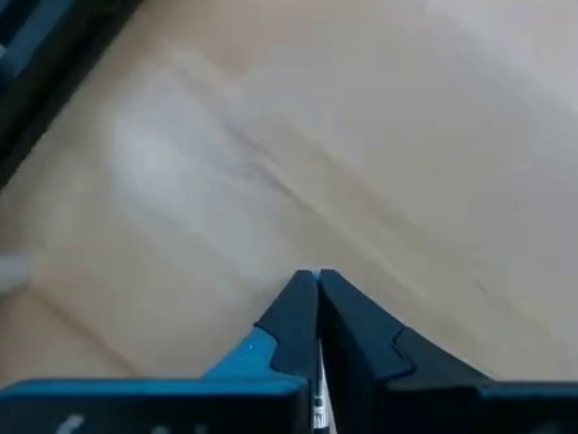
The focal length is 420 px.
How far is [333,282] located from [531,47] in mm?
73

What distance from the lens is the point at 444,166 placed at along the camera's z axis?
10.3cm

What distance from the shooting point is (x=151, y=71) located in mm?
108

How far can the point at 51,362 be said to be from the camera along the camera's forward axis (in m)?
0.11

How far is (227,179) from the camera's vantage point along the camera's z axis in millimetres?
108

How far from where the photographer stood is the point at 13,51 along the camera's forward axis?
0.10m

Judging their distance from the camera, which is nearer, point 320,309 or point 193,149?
point 320,309

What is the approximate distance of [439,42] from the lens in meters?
0.10

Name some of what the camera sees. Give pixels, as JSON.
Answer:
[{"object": "brush", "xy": [319, 399]}]

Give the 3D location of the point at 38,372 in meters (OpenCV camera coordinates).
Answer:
(-0.069, 0.043, 0.113)

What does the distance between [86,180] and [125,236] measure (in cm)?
1.8

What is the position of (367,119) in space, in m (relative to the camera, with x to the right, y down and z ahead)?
(0.019, -0.024, 0.104)

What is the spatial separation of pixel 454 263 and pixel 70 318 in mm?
101

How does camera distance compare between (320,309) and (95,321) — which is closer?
(320,309)

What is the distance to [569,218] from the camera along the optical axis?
0.332 ft

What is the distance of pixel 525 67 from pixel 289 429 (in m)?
0.10

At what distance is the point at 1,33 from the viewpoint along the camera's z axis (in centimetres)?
10.2
